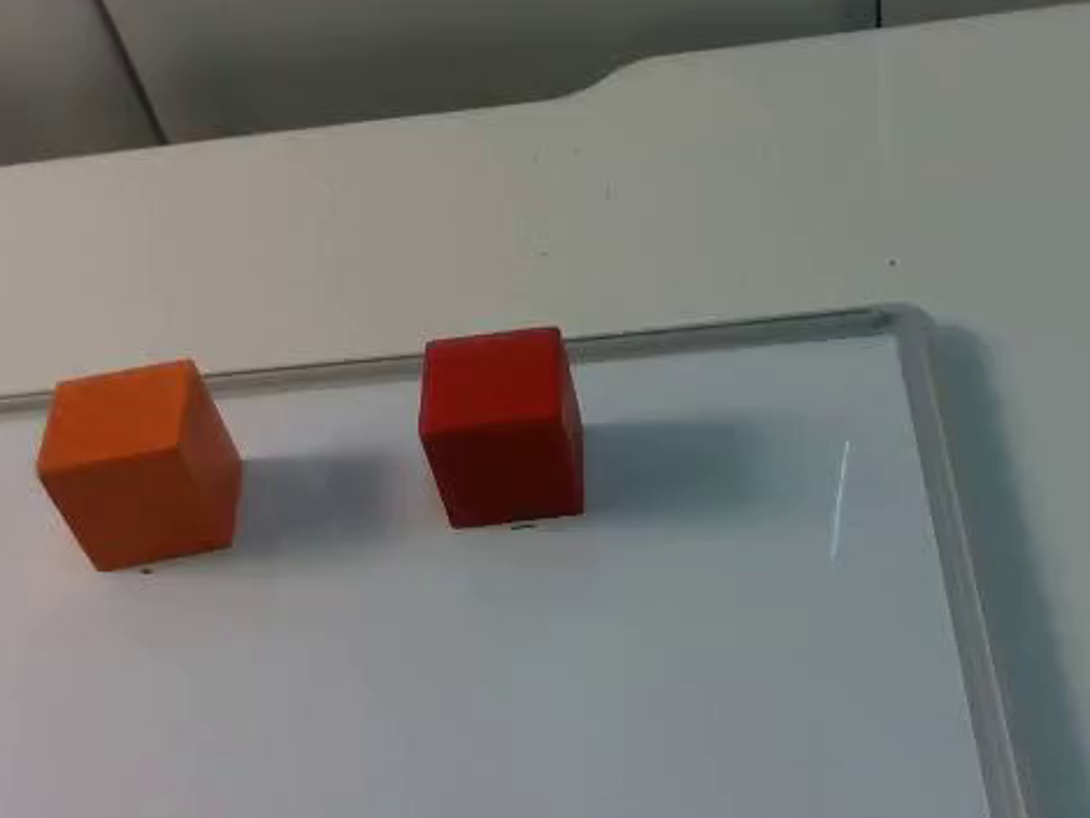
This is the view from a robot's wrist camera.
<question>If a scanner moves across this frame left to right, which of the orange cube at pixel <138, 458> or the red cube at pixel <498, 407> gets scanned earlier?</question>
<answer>the orange cube</answer>
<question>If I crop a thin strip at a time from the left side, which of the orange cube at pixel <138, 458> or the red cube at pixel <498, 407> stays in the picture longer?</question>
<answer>the red cube</answer>
